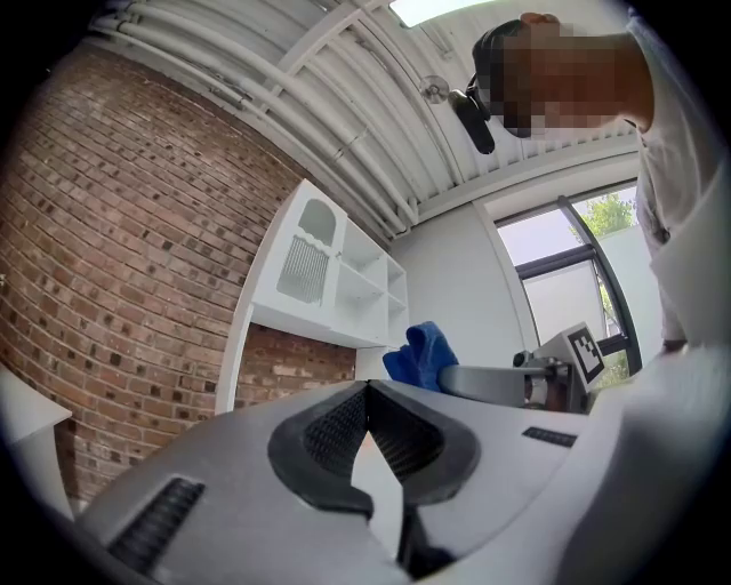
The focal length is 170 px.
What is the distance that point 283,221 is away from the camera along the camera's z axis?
0.581 meters

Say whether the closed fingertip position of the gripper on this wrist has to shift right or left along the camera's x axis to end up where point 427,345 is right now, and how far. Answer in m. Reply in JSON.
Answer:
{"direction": "right", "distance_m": 0.042}

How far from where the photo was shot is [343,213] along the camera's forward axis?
0.892 meters

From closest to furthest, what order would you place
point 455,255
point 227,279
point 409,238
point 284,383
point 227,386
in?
point 227,386 < point 227,279 < point 284,383 < point 455,255 < point 409,238

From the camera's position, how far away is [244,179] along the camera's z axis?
77.3cm

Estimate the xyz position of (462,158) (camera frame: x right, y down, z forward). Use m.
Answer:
(0.974, -1.375, 1.352)

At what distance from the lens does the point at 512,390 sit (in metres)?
0.103

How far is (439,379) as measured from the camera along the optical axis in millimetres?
135

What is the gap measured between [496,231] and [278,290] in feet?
5.817

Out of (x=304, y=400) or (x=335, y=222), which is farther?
(x=335, y=222)

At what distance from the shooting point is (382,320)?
1004mm

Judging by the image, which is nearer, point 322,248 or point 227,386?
point 227,386

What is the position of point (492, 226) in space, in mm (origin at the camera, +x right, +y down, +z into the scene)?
(1191, -626, 1350)

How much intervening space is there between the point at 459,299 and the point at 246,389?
154.5 cm

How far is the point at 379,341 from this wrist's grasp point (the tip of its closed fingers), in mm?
799

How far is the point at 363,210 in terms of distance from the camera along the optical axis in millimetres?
1646

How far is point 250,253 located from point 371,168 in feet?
3.583

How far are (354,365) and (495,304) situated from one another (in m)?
1.147

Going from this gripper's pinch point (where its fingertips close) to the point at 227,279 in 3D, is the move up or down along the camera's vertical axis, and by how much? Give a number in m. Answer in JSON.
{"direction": "up", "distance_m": 0.115}

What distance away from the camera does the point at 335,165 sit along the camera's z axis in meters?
1.180

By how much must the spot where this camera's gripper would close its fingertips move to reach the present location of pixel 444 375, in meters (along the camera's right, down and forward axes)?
(0.060, 0.018, 0.024)

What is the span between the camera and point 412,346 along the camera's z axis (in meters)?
0.142

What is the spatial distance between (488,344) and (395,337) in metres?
0.696

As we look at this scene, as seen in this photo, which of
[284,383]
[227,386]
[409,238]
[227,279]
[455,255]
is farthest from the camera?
[409,238]

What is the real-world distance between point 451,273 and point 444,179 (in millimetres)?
1089

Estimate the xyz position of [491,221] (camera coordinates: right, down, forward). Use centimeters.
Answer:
(120.7, -69.5, 137.4)

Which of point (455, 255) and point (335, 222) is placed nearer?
point (335, 222)
